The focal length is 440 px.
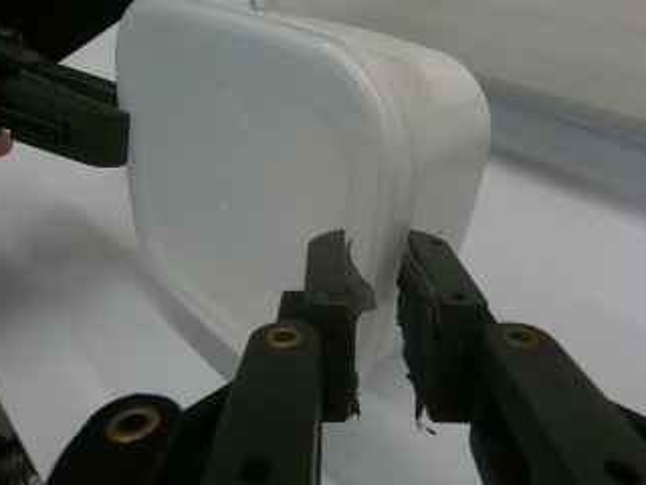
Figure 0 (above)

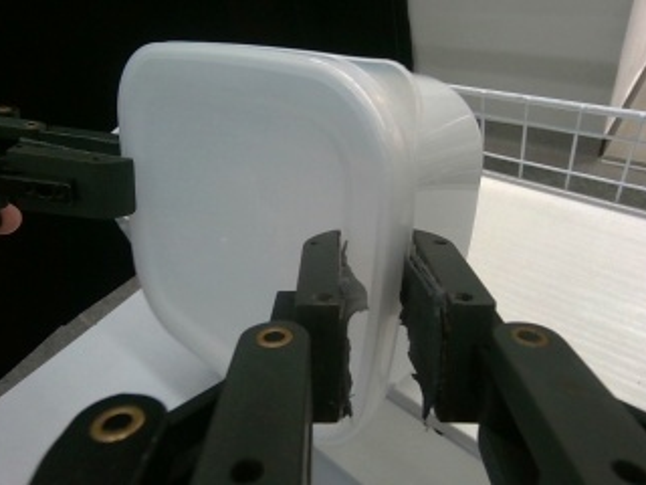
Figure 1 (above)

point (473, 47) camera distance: 165 cm.
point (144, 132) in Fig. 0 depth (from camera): 18 cm.
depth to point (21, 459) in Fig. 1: 42 cm.
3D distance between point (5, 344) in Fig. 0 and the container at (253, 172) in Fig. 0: 21 cm.
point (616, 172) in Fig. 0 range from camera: 21 cm.
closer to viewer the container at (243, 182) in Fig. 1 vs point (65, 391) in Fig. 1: The container at (243, 182) in Fig. 1.
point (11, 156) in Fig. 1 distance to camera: 17 cm.
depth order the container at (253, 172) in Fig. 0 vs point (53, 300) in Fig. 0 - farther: Point (53, 300) in Fig. 0.
